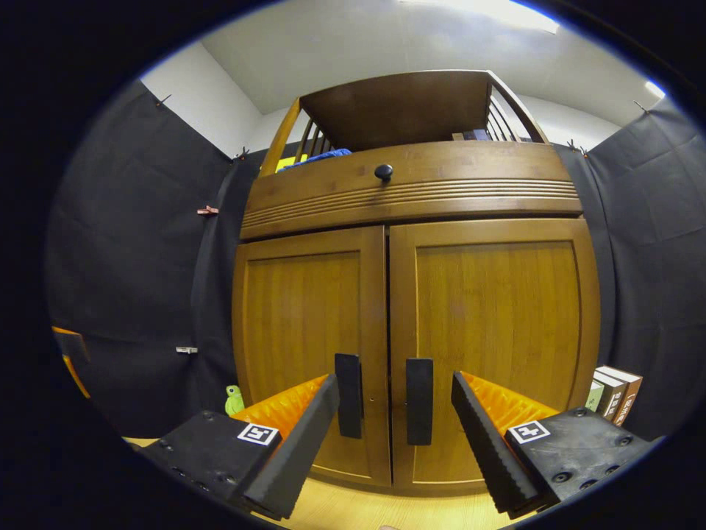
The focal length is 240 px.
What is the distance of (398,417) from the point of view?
0.25 metres

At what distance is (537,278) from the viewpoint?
219 mm

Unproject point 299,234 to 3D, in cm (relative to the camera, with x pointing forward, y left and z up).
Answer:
(35.9, 8.4, 5.3)

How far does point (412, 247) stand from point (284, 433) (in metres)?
0.26

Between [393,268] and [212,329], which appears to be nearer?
[393,268]

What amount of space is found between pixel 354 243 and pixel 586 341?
348 millimetres

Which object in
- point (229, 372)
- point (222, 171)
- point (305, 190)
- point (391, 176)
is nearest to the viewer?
point (391, 176)

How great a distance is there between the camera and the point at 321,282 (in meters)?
0.32

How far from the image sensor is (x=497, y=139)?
0.52 m

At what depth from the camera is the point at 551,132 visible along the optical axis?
0.82 meters

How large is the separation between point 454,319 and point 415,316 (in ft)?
0.15

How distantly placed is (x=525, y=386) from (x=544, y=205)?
0.889 feet

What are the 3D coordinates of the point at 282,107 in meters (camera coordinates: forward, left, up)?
(1.838, 0.812, 1.812)

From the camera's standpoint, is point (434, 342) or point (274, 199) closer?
point (434, 342)

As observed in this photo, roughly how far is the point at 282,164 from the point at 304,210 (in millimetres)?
803

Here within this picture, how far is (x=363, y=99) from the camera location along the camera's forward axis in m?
0.58

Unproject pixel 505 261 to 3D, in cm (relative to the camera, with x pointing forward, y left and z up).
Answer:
(23.8, -18.0, 0.6)

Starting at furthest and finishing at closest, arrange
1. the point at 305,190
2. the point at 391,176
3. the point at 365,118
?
the point at 365,118
the point at 305,190
the point at 391,176

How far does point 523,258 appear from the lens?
230 mm

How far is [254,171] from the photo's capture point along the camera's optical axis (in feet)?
3.34

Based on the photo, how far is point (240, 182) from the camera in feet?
3.32

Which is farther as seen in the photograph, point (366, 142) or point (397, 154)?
point (366, 142)

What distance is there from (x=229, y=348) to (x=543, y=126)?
2457mm
